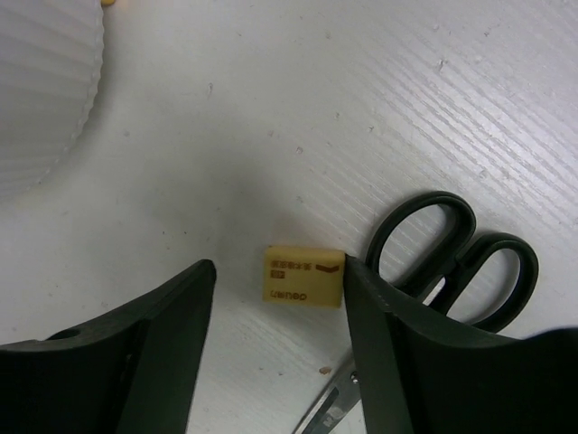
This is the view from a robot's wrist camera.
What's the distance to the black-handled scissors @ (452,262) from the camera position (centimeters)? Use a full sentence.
The depth of the black-handled scissors @ (452,262) is 14.0 centimeters.
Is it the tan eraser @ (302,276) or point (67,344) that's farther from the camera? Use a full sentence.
Of the tan eraser @ (302,276) and point (67,344), the more remote from the camera is the tan eraser @ (302,276).
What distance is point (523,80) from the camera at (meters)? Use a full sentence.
In camera coordinates, point (523,80) has a depth of 0.131 meters.
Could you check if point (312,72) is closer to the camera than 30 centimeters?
yes
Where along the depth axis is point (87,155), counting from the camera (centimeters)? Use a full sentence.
Point (87,155) is at a depth of 15.2 centimeters.
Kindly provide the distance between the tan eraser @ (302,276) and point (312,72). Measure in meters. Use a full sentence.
Taking depth into account, the tan eraser @ (302,276) and point (312,72) are 0.079 meters apart.
